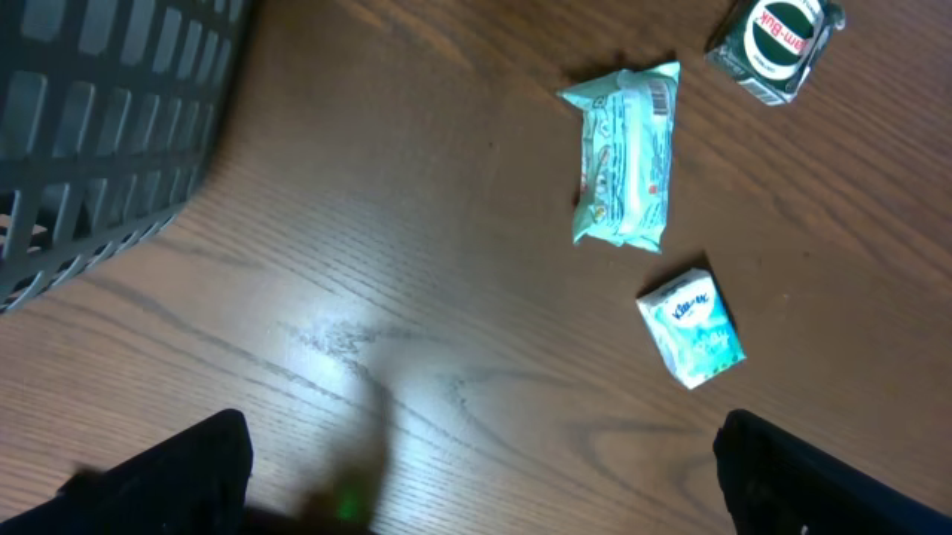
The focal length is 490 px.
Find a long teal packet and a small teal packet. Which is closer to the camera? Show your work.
Long teal packet: at (625, 153), depth: about 30.7 cm
Small teal packet: at (692, 327), depth: about 34.1 cm
Compare the depths: 30.7 < 34.1
Closer to the camera: long teal packet
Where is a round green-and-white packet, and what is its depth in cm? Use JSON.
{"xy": [774, 43], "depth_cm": 30.7}
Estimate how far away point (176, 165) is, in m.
0.254
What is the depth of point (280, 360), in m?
0.356
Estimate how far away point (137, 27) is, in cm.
17.2
